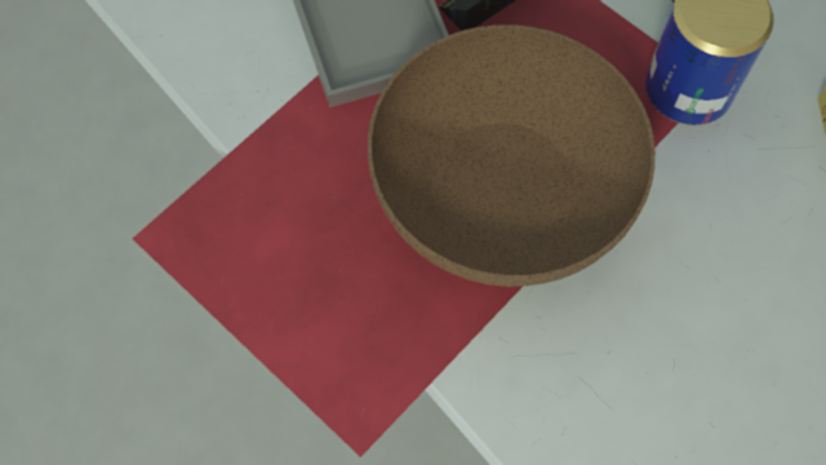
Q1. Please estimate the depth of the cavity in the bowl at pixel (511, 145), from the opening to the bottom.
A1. 69 mm

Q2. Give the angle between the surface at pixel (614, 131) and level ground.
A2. 56°

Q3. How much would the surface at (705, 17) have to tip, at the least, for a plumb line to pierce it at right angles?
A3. 0°

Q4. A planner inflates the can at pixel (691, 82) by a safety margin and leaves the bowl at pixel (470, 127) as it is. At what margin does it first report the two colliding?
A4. 41 mm

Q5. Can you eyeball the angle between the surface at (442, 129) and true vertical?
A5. 54°

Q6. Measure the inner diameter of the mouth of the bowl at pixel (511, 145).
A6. 206 mm

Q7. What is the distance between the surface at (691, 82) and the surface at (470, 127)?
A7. 177 mm

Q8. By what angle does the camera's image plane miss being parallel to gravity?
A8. 66°

